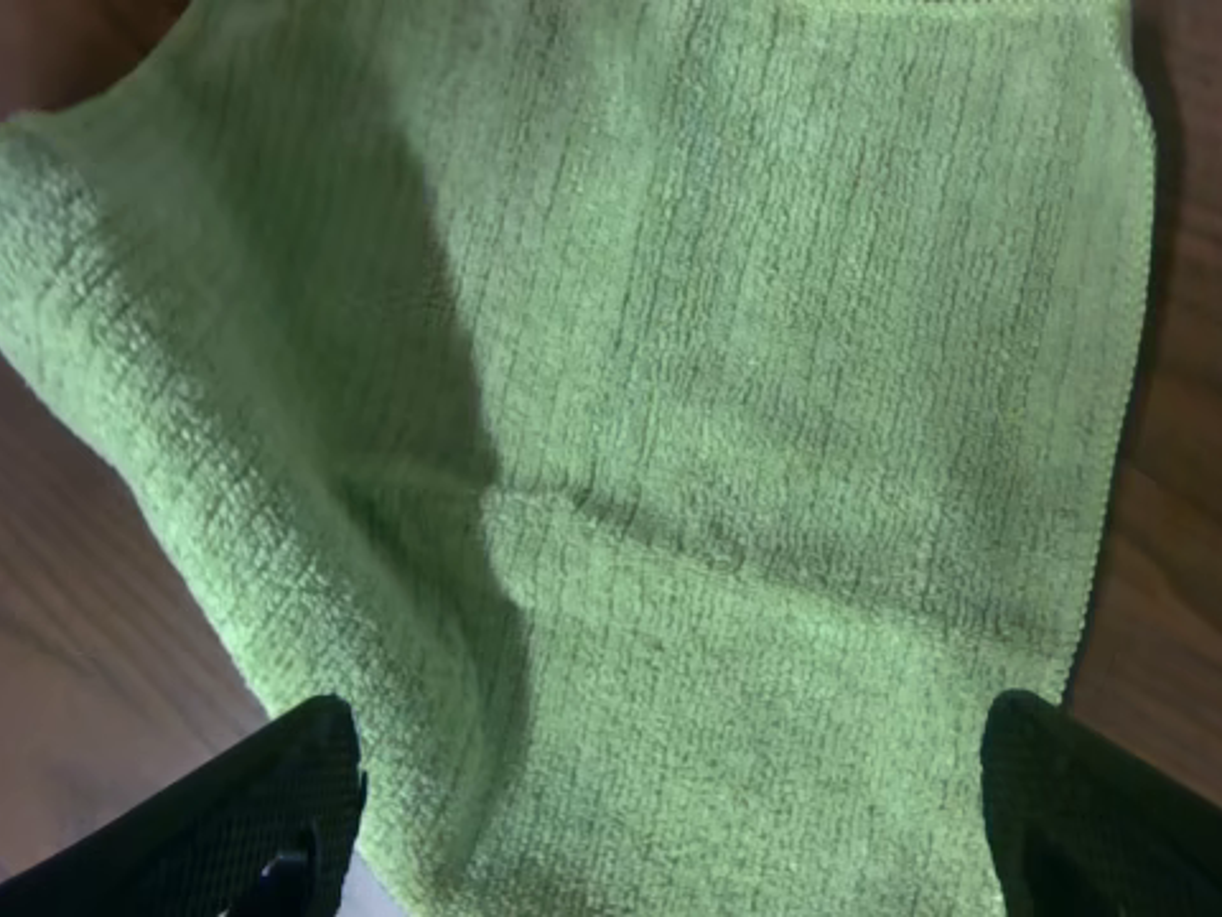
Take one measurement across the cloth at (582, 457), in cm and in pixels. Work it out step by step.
Physical size ≈ 24.1 cm
Opposite edges: (105, 457), (1113, 457)
Size in the image = 1113 - 105 = 1008 px
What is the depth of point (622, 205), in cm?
22.6
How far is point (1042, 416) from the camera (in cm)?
19.4
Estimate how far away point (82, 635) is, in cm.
26.8
